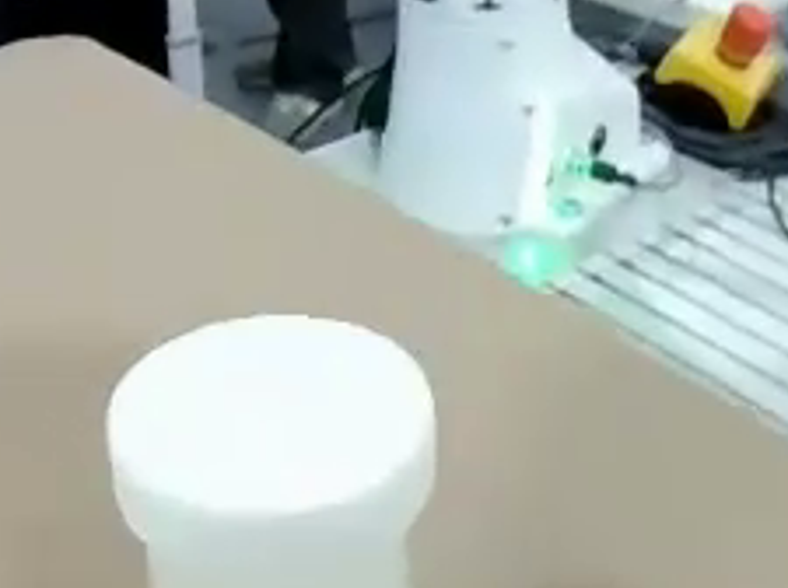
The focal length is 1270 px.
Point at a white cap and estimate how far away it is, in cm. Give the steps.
Position in the image: (260, 428)
Edges: (109, 433), (431, 424)
Size in pixels = √((431 - 109)² + (433 - 424)²) = 322 px
True size ≈ 4.9 cm
Distance = focal length × true size / size in pixels = 1270 × 4.9 / 322 = 19.3 cm
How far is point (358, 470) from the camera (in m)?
0.18
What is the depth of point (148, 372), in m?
0.21
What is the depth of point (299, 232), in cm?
58.7
